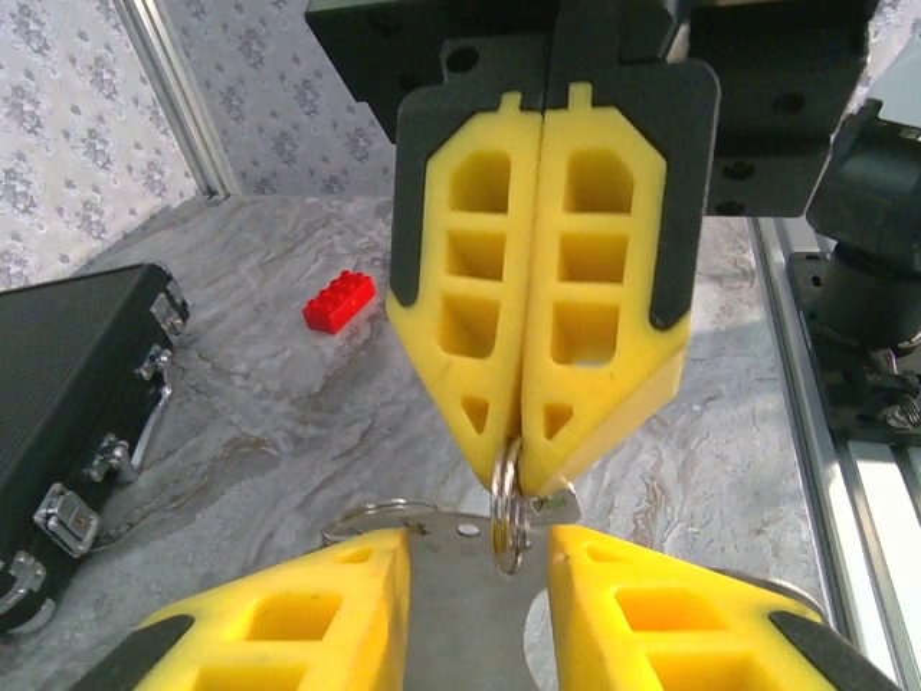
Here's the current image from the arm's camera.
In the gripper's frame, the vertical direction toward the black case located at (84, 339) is down.
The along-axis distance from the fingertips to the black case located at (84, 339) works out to 0.292 m.
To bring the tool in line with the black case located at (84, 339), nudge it left.
